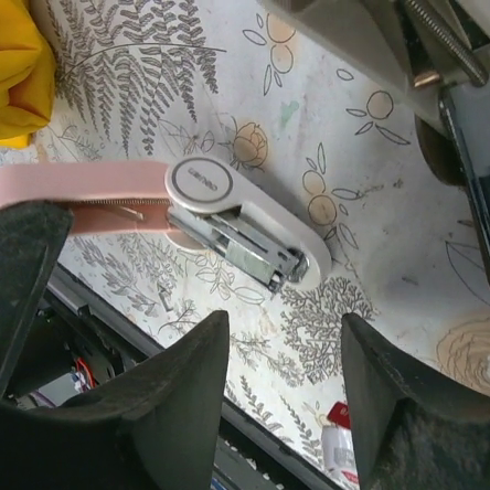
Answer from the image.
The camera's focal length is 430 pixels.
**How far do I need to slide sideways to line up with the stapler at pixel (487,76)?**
3.9 cm right

